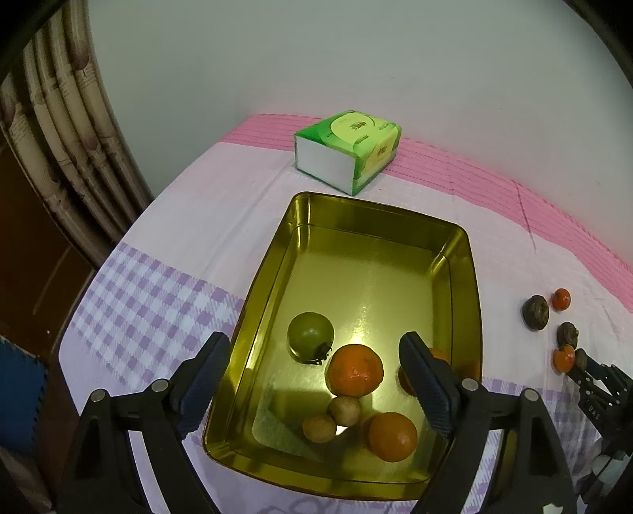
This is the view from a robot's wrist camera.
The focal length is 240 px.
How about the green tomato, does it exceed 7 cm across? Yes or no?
No.

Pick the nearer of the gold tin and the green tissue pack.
The gold tin.

